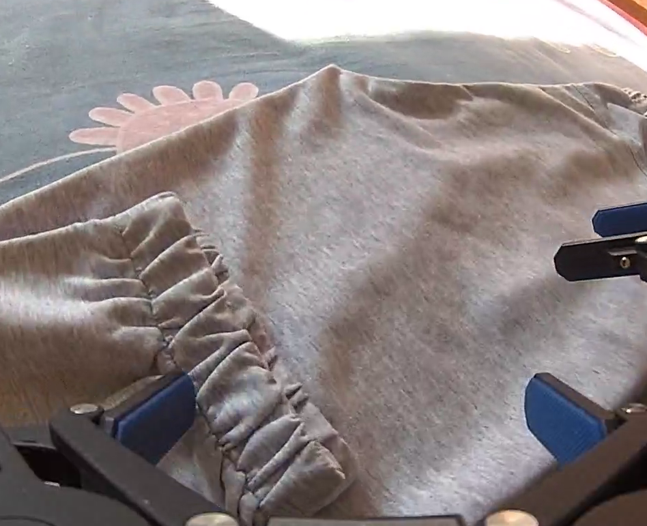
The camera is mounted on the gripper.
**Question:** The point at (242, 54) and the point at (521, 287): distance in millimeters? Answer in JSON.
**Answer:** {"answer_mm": 264}

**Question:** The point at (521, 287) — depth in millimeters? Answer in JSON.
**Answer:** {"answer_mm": 245}

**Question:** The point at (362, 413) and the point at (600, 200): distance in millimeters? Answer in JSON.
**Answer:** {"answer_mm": 248}

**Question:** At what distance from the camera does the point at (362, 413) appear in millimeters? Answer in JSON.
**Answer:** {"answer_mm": 192}

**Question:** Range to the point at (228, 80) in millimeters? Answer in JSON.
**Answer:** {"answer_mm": 332}

